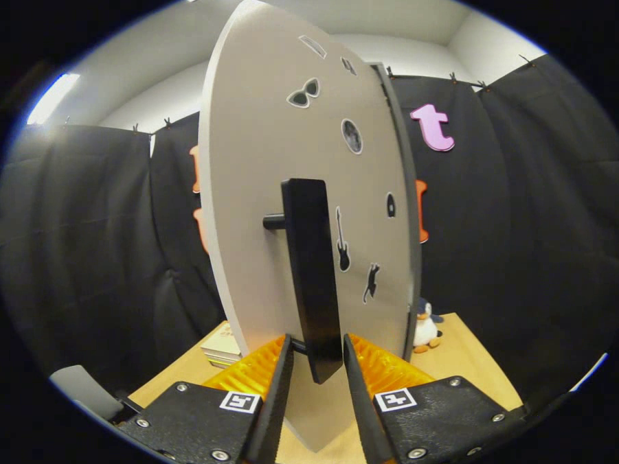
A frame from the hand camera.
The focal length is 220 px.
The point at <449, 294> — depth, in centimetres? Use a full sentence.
The distance between the lens and the point at <449, 294> is 84.7 cm.
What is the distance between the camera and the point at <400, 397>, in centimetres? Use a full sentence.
The distance from the camera to the point at <400, 397> is 5.7 cm.
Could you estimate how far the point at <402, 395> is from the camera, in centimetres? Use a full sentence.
In this image, the depth of the point at <402, 395> is roughly 5.9 cm.
